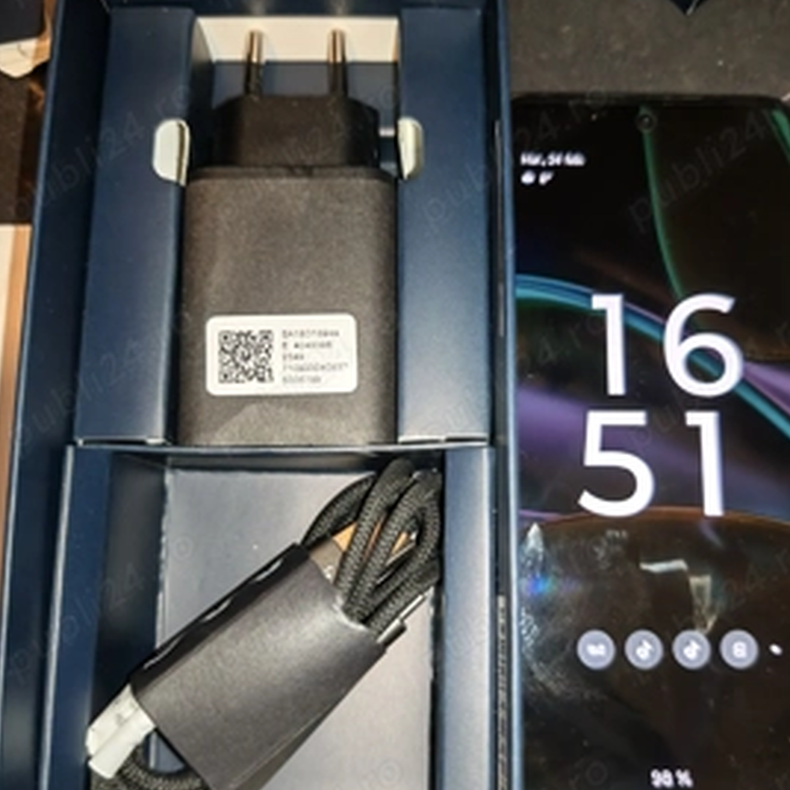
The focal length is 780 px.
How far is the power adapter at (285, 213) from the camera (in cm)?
16.3
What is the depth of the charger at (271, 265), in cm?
16.3
